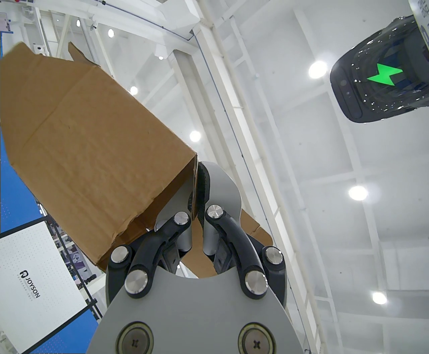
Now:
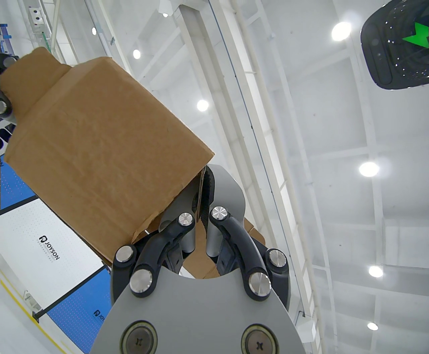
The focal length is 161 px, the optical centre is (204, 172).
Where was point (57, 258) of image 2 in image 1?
[37, 296]
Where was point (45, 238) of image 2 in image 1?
[26, 273]
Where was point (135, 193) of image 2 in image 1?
moved
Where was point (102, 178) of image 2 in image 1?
moved
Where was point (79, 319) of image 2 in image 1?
out of view
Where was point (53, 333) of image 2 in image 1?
out of view
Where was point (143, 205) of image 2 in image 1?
moved
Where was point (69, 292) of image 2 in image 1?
[49, 336]
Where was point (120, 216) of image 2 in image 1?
moved
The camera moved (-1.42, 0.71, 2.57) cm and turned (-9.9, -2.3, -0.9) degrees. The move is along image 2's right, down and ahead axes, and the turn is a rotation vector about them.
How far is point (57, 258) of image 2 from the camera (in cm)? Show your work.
In image 1: (37, 296)
Lens distortion: too large to triangulate
Depth by eye ≈ 213.4 cm
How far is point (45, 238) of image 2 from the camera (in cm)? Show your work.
In image 1: (26, 273)
Lens distortion: too large to triangulate
Depth by eye ≈ 206.7 cm
